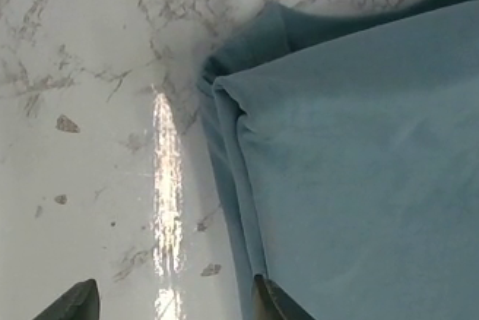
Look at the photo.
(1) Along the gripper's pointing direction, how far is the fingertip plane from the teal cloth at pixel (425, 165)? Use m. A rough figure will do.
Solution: 0.11
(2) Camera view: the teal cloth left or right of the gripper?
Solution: right
